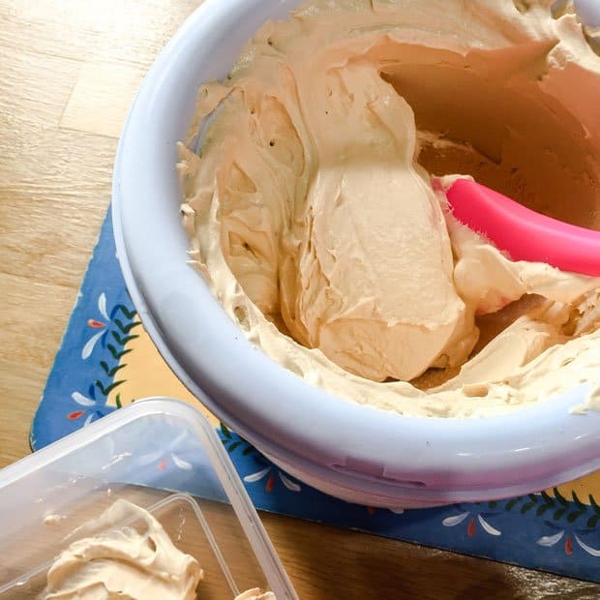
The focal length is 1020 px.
Question: For the scoop of ice cream seen at [370, 238], is its width over 10 cm? True or false?
Answer: False

